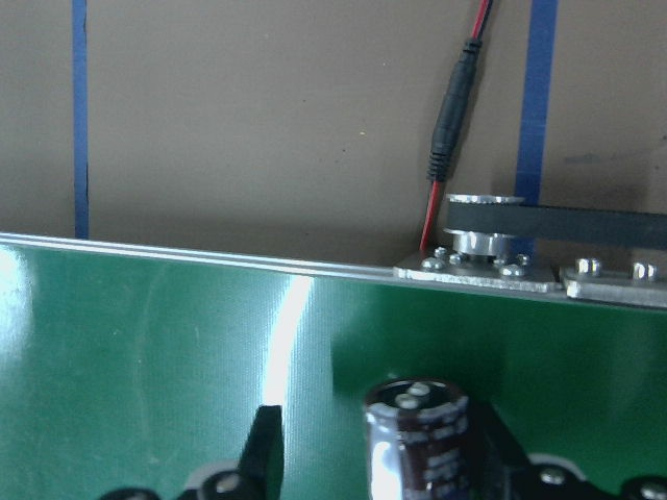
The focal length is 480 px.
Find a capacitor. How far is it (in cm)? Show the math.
Pixel: (418, 416)
Opposite edges: (367, 440), (464, 439)
Apparent size = √((464 − 367)² + (440 − 439)²) = 97 px
Actual size ≈ 2.7 cm
Distance = focal length × actual size ÷ apparent size = 480 × 2.7 ÷ 97 = 13.4 cm
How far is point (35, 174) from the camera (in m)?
0.293
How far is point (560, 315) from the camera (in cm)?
14.2
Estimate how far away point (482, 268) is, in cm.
16.3
